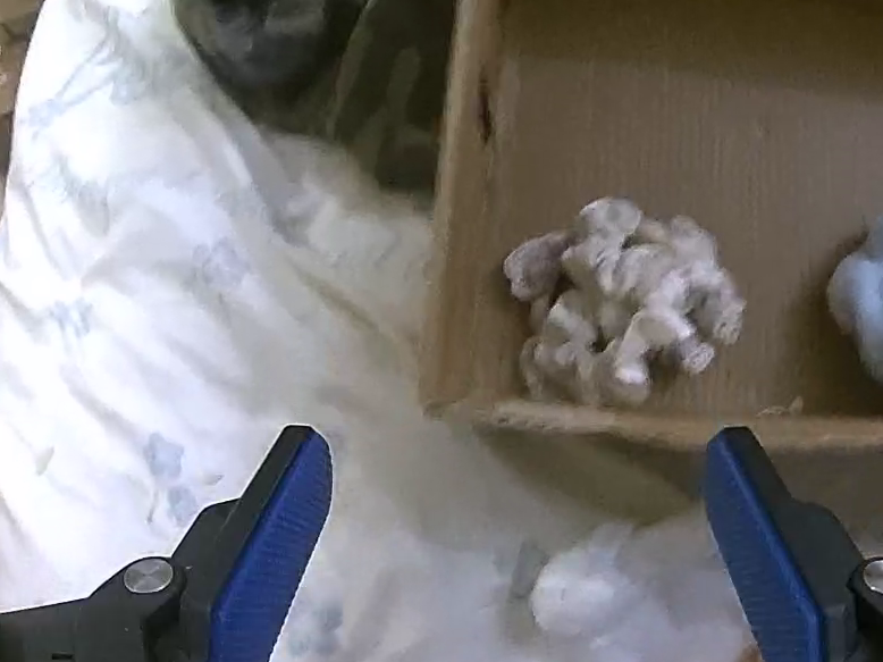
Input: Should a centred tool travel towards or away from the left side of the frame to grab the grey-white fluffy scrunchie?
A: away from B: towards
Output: A
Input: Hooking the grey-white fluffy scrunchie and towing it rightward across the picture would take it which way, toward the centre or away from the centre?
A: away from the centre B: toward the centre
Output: A
